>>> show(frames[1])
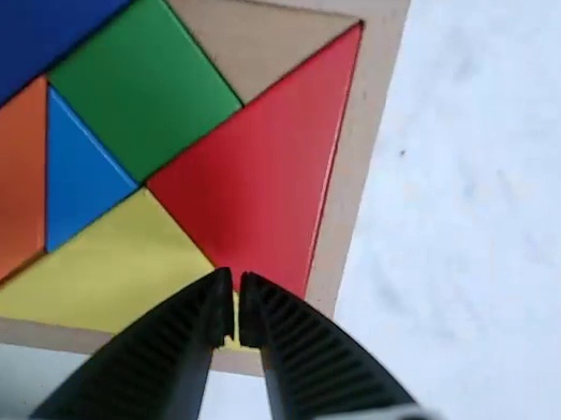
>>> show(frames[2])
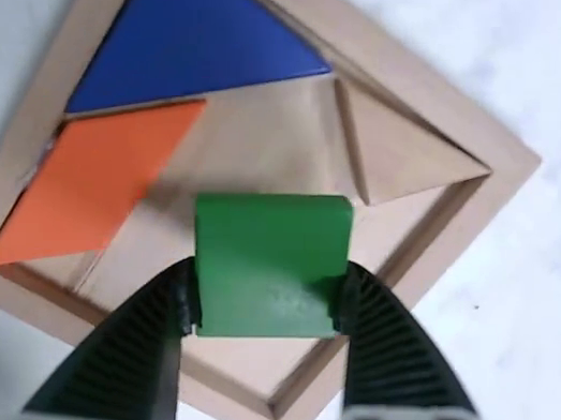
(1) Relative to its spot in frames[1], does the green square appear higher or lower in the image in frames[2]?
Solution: lower
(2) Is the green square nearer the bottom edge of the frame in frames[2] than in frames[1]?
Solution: yes
